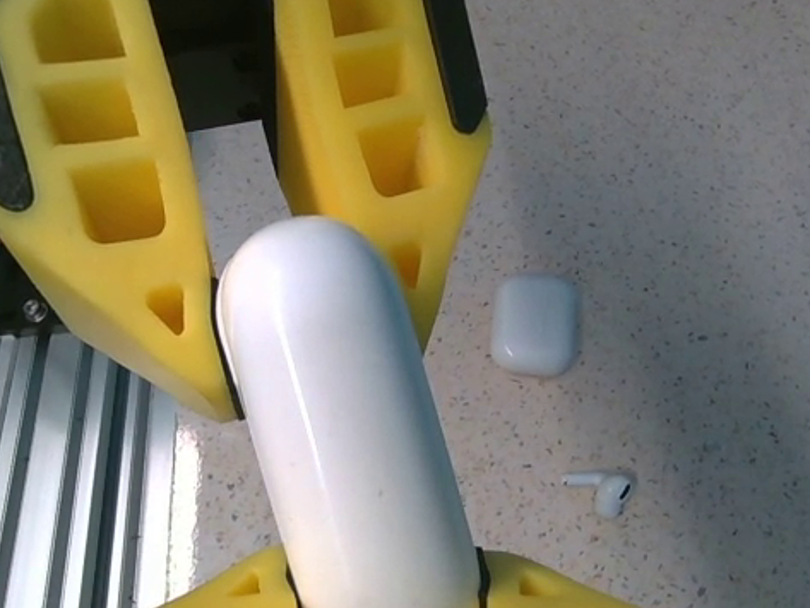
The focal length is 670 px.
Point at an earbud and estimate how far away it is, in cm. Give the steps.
Location: (613, 487)
Opposite edges: (600, 471), (600, 514)
Size in the image = 514 - 471 = 43 px
True size ≈ 2.1 cm
Distance = focal length · true size / size in the image = 670 · 2.1 / 43 = 32.7 cm
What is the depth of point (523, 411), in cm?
35.9
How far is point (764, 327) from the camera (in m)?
0.370
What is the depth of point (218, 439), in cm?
36.6
